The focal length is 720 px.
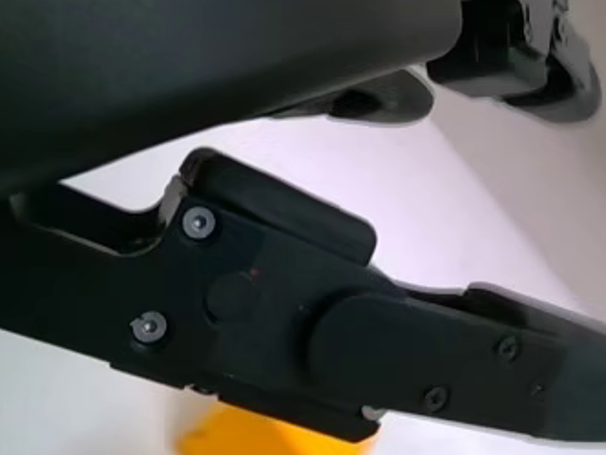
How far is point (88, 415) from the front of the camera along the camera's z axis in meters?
0.248

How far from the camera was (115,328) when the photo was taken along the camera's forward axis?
0.083m

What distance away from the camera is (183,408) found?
275mm

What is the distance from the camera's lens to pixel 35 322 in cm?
8.0
